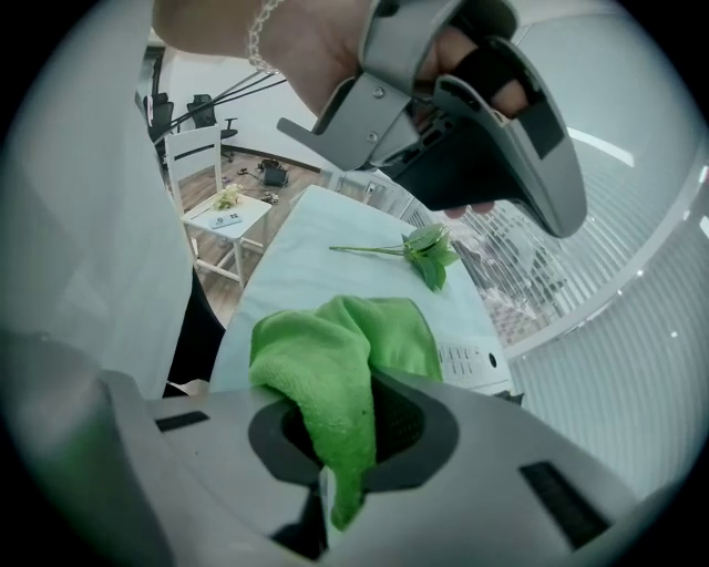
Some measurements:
Input: Distance of the cloth near 334,367 from the lens? Roughly is fine.
Output: That's 77 mm.
Input: does the point at 322,207 exceed 320 mm in distance from the camera
Reply YES or NO.
Output: YES
Input: Is the camera closer to the point at 391,389 than to the point at 227,265? Reply YES or NO.
Output: YES
Input: How much distance separates the camera from the point at 437,297? Roughly is fine.
Output: Roughly 367 mm.
Input: From the camera's viewpoint, is the point at 413,387 closer in than the point at 256,321? Reply YES or NO.
Output: YES
Input: Please report the distance between the lens and the point at 380,356. Roughly is fine.
Output: It's 100 mm away.
